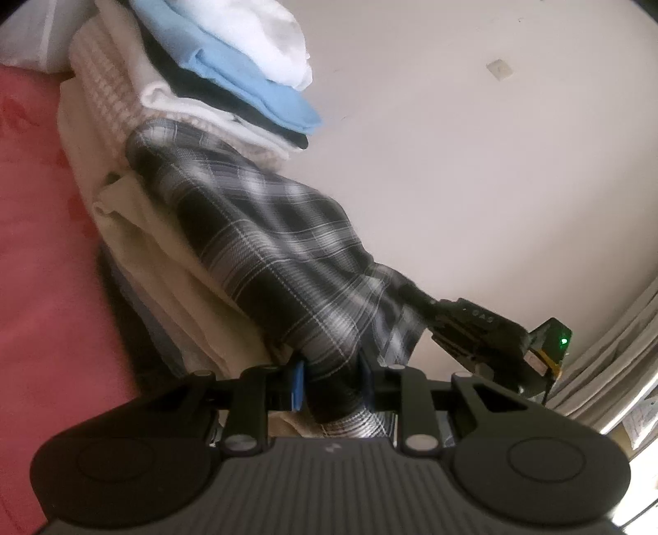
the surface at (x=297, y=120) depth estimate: 30.2 centimetres
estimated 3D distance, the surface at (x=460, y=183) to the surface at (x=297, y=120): 90.3 centimetres
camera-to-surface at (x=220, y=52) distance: 15.5 centimetres
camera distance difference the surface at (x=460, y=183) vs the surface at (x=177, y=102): 85.6 centimetres
